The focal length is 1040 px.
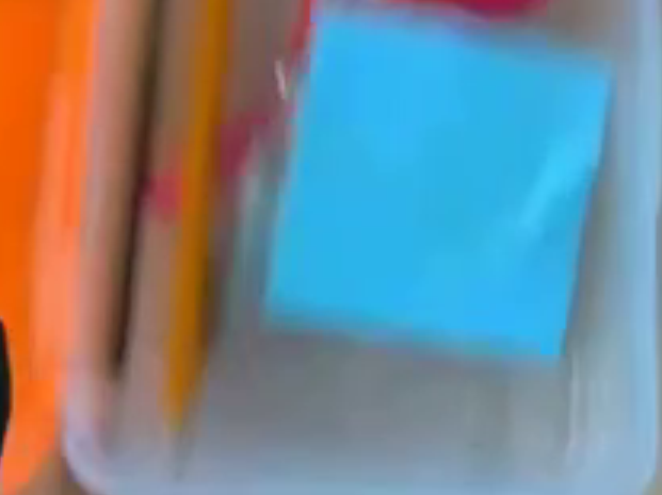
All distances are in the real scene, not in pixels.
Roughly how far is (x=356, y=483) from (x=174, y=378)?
0.053 m

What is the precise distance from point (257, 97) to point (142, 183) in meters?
0.039

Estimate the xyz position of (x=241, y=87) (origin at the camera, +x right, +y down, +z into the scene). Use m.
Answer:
(-0.024, -0.042, 0.271)

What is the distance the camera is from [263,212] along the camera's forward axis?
0.262 meters

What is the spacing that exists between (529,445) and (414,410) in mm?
31

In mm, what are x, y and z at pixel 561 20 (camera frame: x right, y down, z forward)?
(60, -60, 270)

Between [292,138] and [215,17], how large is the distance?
0.141ft

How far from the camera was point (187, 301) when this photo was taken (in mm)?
250

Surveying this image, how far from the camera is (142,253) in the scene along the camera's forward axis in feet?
0.835

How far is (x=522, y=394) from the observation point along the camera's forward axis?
270 millimetres

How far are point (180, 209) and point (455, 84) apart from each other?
0.241ft

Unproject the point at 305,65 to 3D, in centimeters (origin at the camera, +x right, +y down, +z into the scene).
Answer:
(-0.6, -4.4, 24.7)

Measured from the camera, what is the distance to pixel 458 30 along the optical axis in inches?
9.83

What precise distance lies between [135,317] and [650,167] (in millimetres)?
132

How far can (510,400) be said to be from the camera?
0.270 m

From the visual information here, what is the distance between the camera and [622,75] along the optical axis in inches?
10.71

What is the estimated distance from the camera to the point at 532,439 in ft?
0.882

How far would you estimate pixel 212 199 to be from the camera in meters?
0.262
